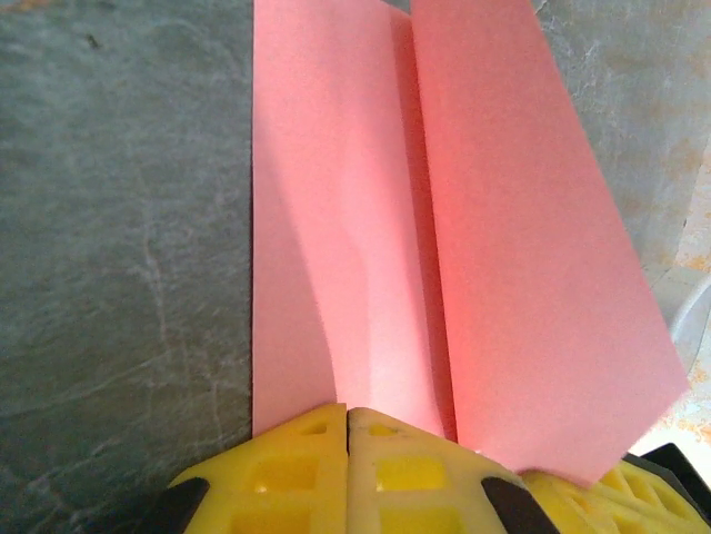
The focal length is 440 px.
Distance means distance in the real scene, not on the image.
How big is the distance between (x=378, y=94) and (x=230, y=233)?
38 millimetres

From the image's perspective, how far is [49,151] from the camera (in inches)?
1.82

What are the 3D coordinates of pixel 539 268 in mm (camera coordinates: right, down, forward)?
(40, 0, 92)

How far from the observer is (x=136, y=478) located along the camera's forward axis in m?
0.062

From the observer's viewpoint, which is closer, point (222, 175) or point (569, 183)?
point (222, 175)

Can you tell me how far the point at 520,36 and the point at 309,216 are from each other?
0.159 feet

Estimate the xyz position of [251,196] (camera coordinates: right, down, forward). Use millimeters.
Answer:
(-15, -11, 67)

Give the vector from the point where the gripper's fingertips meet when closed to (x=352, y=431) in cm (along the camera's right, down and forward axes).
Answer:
(-0.1, -0.5, -1.4)

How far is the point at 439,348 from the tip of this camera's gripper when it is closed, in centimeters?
3.2

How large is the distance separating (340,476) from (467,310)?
49mm

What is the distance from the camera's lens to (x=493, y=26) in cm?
7.5

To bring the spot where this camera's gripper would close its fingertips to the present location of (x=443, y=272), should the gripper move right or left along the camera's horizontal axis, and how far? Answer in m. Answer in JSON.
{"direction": "right", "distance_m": 0.020}

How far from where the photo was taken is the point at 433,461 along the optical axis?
0.070m

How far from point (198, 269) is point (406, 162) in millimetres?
48

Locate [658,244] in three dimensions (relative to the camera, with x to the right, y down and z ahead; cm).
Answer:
(29.2, -2.3, 41.0)

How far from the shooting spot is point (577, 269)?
0.302 ft

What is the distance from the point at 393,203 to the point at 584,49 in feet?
0.406

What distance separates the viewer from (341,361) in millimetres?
87

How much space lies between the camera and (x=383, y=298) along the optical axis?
0.092 m

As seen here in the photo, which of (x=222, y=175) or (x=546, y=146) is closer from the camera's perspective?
(x=222, y=175)

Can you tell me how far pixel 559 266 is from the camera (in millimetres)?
92

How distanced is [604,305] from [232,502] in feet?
0.274

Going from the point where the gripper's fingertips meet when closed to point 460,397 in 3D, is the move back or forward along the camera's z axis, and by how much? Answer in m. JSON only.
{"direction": "forward", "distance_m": 0.018}

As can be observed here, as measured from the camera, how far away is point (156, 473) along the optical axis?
64 mm
